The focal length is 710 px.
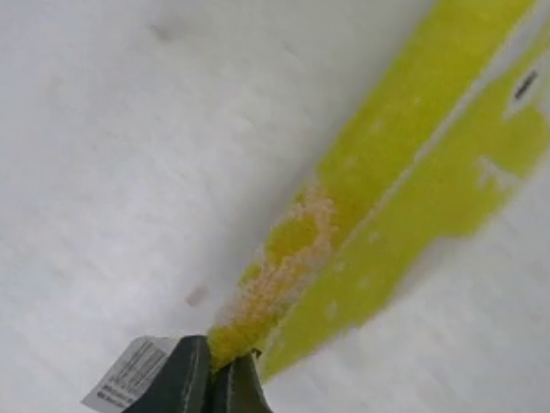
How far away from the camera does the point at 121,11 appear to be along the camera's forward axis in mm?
343

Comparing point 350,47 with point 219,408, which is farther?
point 350,47

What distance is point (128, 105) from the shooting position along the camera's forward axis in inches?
13.58

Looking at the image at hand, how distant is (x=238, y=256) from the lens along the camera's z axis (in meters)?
0.351

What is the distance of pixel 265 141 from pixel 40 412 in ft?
0.583

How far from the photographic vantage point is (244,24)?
34.6 cm

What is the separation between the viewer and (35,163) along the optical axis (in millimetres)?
343

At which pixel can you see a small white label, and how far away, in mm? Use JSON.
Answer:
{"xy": [128, 374], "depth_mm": 350}

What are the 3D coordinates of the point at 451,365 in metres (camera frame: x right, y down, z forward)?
(0.089, 0.080, 0.358)

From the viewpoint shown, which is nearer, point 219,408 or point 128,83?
point 219,408

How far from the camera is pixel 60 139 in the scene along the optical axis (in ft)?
1.128

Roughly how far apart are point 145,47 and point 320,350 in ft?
0.557

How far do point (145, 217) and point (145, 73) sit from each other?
69mm

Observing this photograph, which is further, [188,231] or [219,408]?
[188,231]

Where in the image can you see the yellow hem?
[424, 145]

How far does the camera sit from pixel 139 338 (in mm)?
349

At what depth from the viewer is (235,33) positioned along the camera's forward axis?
346 mm

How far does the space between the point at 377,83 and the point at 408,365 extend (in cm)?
14.0

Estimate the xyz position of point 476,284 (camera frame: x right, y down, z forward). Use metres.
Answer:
(0.100, 0.039, 0.357)
